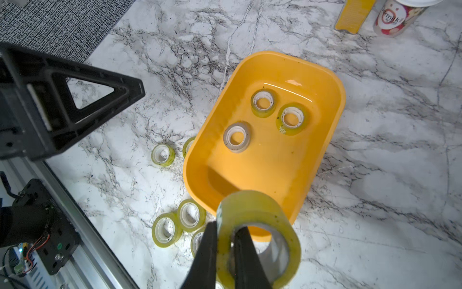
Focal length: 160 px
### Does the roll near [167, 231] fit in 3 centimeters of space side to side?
no

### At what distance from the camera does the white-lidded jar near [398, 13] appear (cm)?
Maybe 25.8 centimeters.

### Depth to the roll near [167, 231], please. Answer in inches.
11.1 inches.

